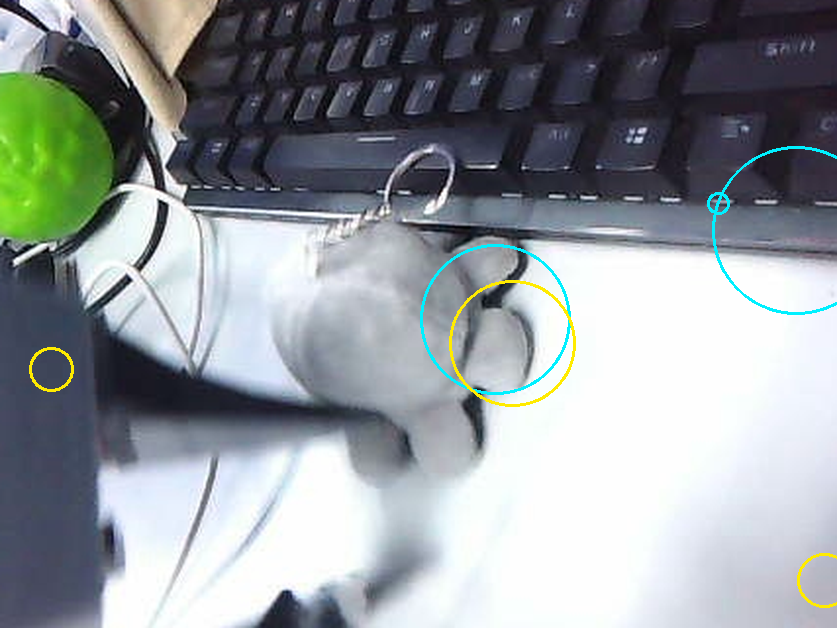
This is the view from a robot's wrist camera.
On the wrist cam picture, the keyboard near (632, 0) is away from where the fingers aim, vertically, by 15 mm up.
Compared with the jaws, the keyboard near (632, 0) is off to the right.
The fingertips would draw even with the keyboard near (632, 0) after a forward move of 172 mm.
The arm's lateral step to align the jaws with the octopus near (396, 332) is 9 mm to the right.
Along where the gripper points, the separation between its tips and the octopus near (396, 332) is 128 mm.
